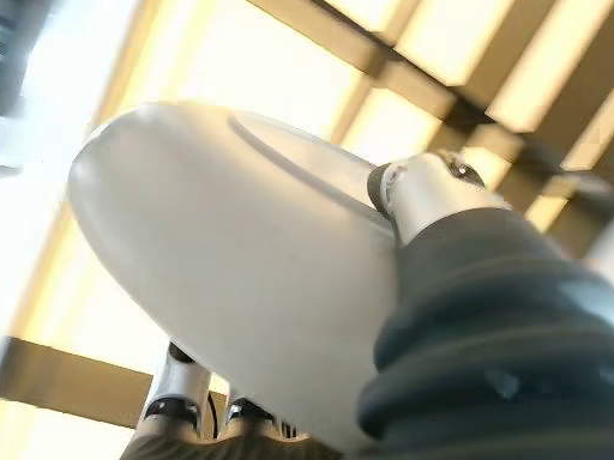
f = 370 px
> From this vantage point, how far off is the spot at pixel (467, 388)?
~4.8 cm.
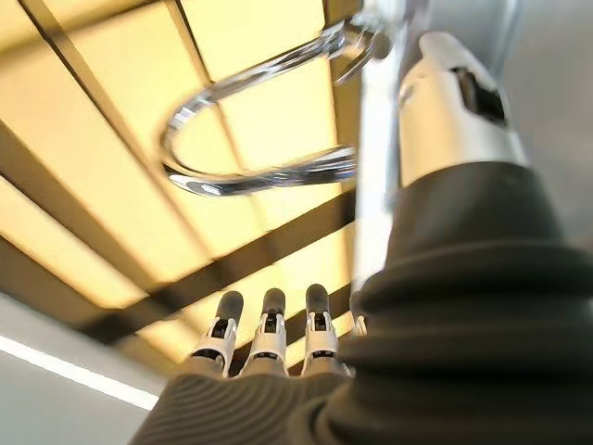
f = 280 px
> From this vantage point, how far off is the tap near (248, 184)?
~30.1 cm.
